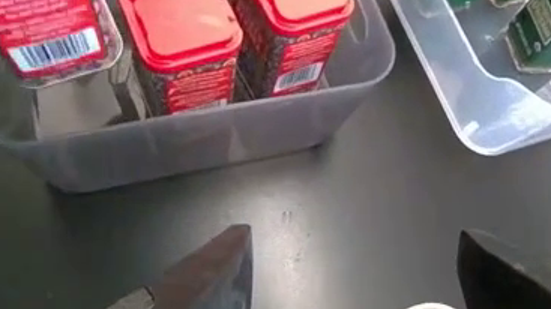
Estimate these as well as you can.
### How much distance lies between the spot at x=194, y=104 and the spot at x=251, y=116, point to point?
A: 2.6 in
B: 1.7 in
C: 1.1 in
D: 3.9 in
B

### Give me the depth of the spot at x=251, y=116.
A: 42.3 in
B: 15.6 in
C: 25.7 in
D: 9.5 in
D

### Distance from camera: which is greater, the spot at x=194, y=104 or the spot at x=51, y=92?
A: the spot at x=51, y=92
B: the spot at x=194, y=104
A

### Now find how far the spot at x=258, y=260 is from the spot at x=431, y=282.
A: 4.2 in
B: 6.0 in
A

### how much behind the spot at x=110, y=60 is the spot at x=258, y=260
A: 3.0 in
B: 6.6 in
A

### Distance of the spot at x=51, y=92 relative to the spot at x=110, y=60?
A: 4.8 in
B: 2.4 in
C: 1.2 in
A

